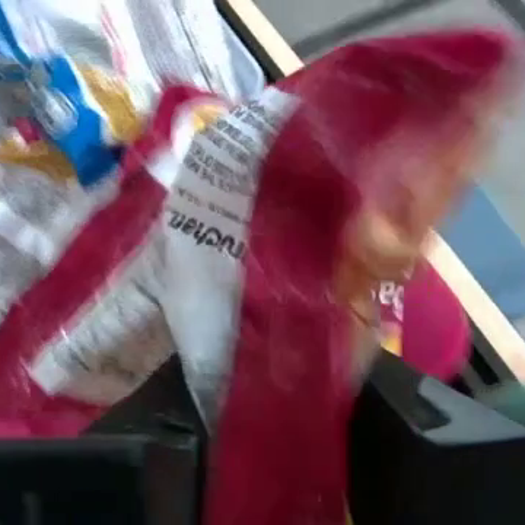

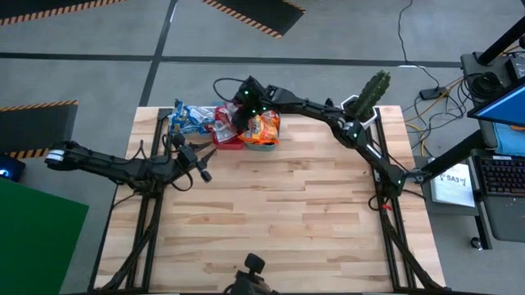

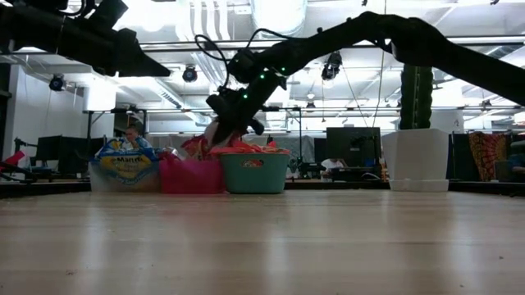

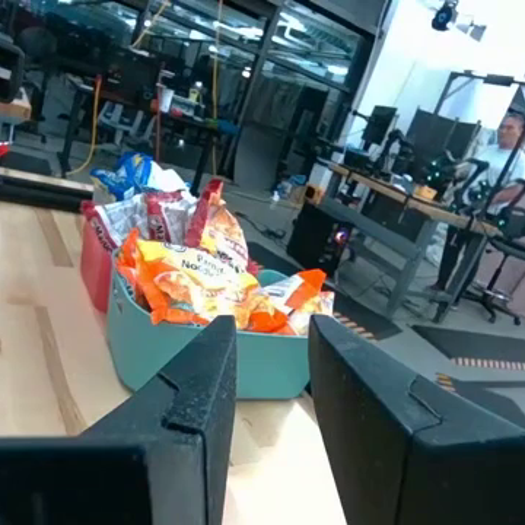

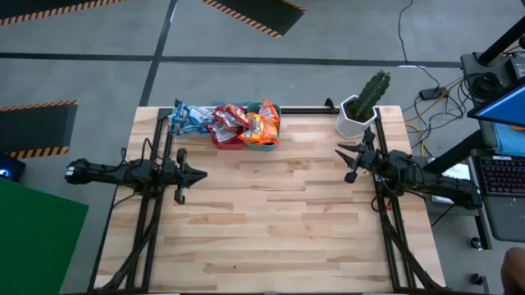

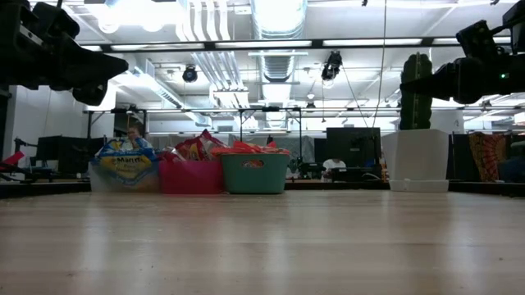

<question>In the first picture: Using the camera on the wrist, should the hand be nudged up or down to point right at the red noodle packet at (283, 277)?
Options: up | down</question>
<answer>up</answer>
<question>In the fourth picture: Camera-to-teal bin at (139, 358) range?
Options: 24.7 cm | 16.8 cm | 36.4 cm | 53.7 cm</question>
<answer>36.4 cm</answer>
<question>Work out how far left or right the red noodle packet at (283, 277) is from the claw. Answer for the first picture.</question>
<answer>0.4 cm to the left</answer>
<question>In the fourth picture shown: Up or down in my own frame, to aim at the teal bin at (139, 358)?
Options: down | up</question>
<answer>down</answer>
